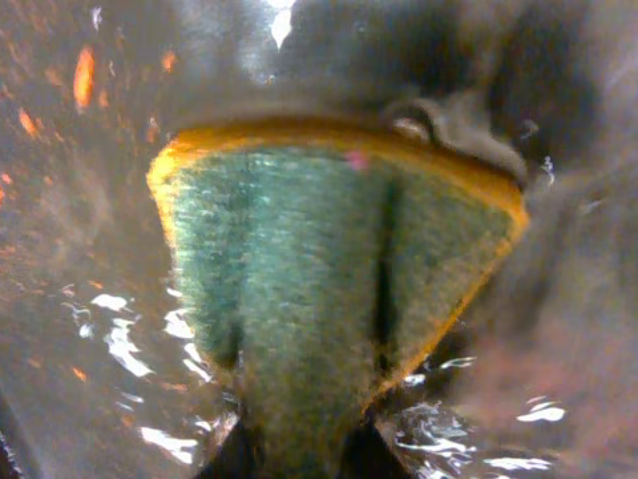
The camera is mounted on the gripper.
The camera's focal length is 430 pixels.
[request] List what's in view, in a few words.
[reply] green and yellow-orange sponge, shiny wet surface, orange specks
[request] What is the depth value of the spot at pixel (277,256)? Reply in plain English.
[reply] The picture puts the spot at pixel (277,256) at a depth of 2.9 inches.
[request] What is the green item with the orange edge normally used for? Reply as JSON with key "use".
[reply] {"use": "scrubbing and wiping things clean"}
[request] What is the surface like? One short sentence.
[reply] It is a shiny, wet-looking greyish surface with orange specks on it.
[request] camera to the spot at pixel (0,225) distance pls
Reply in plain English.
[reply] The depth of the spot at pixel (0,225) is 3.6 inches.
